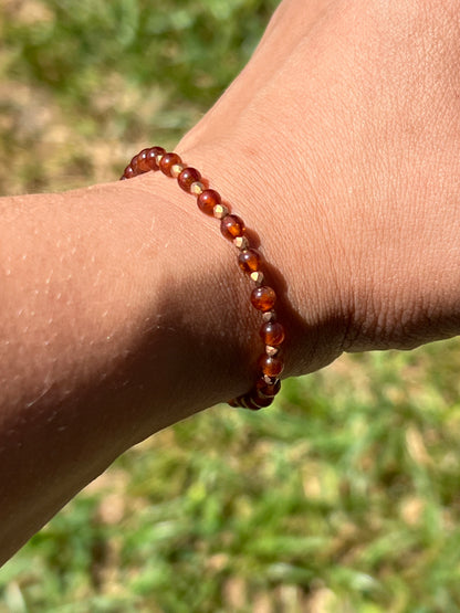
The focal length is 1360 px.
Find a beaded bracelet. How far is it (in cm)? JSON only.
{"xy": [244, 262], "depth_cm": 26.5}
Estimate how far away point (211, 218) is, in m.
0.269
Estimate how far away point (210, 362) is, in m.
0.262
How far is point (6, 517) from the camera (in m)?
0.239
